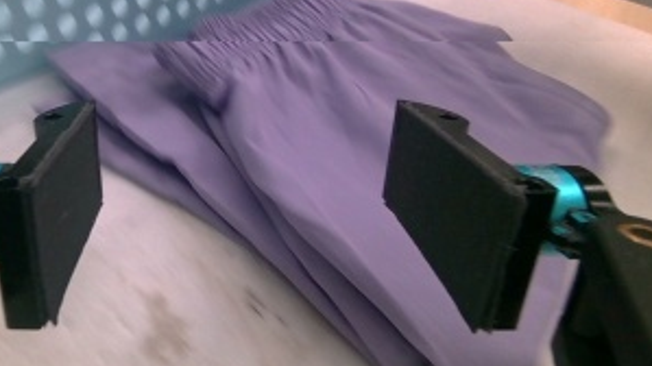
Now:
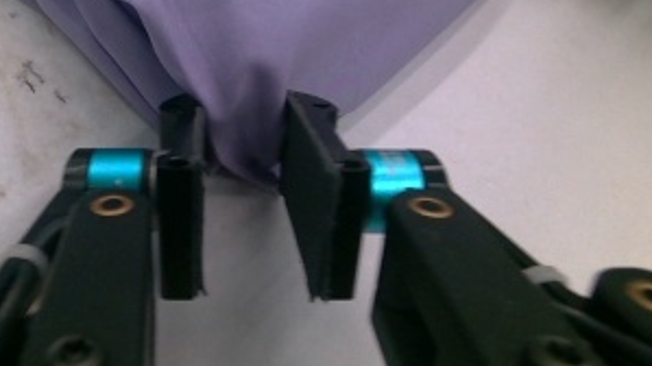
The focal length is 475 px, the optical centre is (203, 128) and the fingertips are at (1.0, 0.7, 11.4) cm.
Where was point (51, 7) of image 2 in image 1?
[257, 239]
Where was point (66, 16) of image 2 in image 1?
[270, 246]
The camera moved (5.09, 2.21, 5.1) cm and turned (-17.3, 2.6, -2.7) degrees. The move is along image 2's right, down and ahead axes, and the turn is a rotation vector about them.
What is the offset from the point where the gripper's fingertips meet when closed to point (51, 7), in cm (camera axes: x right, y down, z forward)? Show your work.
Same point in image 1: (257, 239)
Lens distortion: small
Without the rotation = (257, 239) rotated by (17.3, -2.6, 2.7) degrees = (232, 95)
Shift in x = 232 − 51 = 181 px
Pixels from centre = 232 − 203 = 29 px
Depth = (focal length × move right − pixels from centre × move ahead) ÷ shift = (475 × 5.09 − 29 × 5.1) ÷ 181 = (2417.75 − 147.9) ÷ 181 = 2269.85 ÷ 181 = 12.5 cm
Right of the camera = (x − centre x) × depth ÷ focal length = (51 − 203) × 12.5 ÷ 475 = -4.0 cm
Down from the camera = (y − centre y) × depth ÷ focal length = (7 − 128) × 12.5 ÷ 475 = -3.2 cm
From the fingertips = (right, down, depth) − fingertips = (-4.0, -3.2, 12.5) − (1.0, 0.7, 11.4) = (-5.0, -3.9, 1.1) cm
Between the fingers? no
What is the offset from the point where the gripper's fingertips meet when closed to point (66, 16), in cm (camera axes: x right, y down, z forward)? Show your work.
Same point in image 1: (270, 246)
Lens distortion: small
Without the rotation = (270, 246) rotated by (17.3, -2.6, 2.7) degrees = (244, 102)
Shift in x = 244 − 66 = 178 px
Pixels from centre = 244 − 203 = 41 px
Depth = (focal length × move right − pixels from centre × move ahead) ÷ shift = (475 × 5.09 − 41 × 5.1) ÷ 178 = (2417.75 − 209.1) ÷ 178 = 2208.65 ÷ 178 = 12.4 cm
Right of the camera = (x − centre x) × depth ÷ focal length = (66 − 203) × 12.4 ÷ 475 = -3.6 cm
Down from the camera = (y − centre y) × depth ÷ focal length = (16 − 128) × 12.4 ÷ 475 = -2.9 cm
From the fingertips = (right, down, depth) − fingertips = (-3.6, -2.9, 12.4) − (1.0, 0.7, 11.4) = (-4.6, -3.6, 1.0) cm
Between the fingers? no
